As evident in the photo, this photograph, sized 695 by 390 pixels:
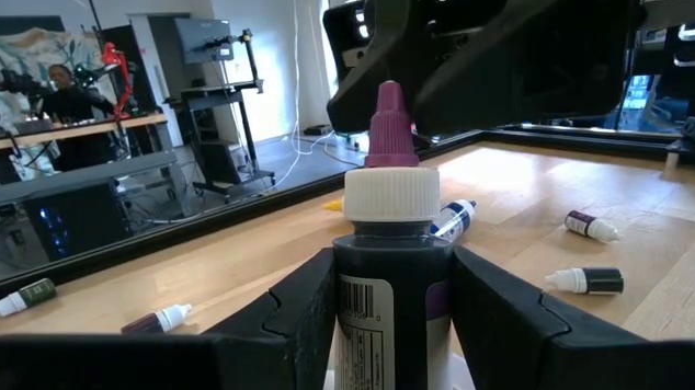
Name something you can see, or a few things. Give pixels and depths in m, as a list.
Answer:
- dark food coloring bottle (392, 284): 0.088 m

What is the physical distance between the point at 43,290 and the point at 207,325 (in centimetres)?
19.2

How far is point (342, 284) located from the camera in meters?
0.095

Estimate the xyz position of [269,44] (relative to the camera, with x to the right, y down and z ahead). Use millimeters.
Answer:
(-1093, -2100, 4958)

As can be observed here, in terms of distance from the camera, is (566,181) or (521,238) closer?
(521,238)

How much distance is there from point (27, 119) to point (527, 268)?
3596 mm

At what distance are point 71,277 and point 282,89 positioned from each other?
5141 millimetres

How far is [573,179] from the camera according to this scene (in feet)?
1.580

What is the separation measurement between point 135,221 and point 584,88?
3.549 metres

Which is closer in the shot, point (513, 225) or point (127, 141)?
point (513, 225)

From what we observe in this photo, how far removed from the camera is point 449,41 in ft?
0.531

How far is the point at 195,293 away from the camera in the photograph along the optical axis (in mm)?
325

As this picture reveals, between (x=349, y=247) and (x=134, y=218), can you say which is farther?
(x=134, y=218)

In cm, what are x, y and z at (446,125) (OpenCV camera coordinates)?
(2.9, -2.0, 10.4)

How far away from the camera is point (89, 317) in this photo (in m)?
0.307

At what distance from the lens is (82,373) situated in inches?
1.44

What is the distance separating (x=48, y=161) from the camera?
2.919 meters

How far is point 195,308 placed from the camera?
30.3 cm
